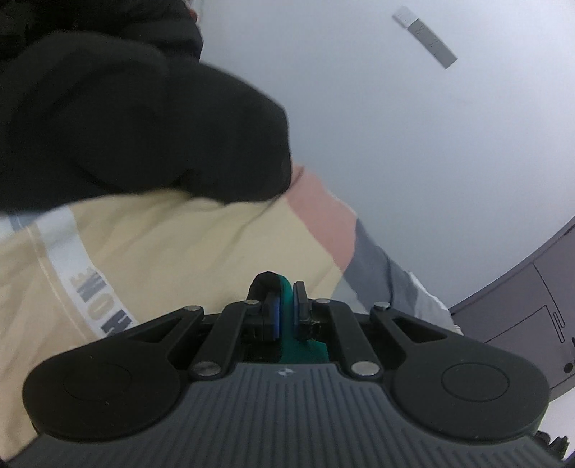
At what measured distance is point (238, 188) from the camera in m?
0.272

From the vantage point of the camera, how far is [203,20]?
109.9 centimetres

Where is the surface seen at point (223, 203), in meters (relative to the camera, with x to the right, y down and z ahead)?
(-0.066, -0.025, 0.267)

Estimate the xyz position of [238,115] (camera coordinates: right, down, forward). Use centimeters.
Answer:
(-4.9, -11.1, 24.7)

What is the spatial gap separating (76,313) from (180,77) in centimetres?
20.4

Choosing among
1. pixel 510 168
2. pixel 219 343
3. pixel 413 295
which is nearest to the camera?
pixel 219 343

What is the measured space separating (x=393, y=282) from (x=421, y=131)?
101.1 cm

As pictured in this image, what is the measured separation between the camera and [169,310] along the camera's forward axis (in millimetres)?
170

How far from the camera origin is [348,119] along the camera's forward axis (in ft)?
3.937

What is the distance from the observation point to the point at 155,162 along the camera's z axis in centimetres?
19.5

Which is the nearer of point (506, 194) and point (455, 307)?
point (506, 194)

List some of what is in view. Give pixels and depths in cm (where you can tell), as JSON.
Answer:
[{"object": "white printed band", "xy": [72, 252]}, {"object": "green knit garment", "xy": [287, 298]}, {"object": "patchwork quilt", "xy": [187, 252], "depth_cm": 20.7}]

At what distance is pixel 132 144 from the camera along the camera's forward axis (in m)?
0.177

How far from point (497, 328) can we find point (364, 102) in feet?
4.740

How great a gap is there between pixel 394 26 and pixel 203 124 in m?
1.213

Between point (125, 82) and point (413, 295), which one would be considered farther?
point (413, 295)

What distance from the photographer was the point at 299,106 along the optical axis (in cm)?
123.5

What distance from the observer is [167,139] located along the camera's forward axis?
19.6 cm
